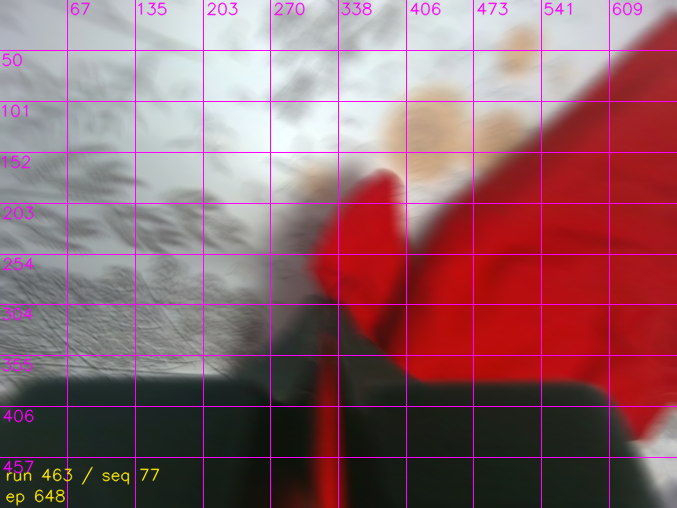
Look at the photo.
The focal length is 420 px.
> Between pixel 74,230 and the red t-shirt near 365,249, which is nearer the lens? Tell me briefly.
Between the red t-shirt near 365,249 and pixel 74,230, the lens is nearest to pixel 74,230.
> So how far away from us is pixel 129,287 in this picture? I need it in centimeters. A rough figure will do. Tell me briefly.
The camera is separated from pixel 129,287 by 15 centimeters.
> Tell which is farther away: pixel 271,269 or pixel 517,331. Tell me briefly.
For pixel 271,269 versus pixel 517,331, the deeper object is pixel 517,331.
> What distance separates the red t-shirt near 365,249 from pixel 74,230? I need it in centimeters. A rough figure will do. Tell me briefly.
Taking depth into account, the red t-shirt near 365,249 and pixel 74,230 are 10 centimeters apart.
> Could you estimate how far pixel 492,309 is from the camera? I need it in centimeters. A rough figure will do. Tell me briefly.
The camera is separated from pixel 492,309 by 22 centimeters.
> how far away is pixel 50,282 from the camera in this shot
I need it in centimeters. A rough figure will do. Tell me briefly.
Measured from the camera, pixel 50,282 is 14 centimeters away.
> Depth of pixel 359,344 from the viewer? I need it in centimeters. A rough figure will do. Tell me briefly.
Looking through the camera, pixel 359,344 is about 10 centimeters away.
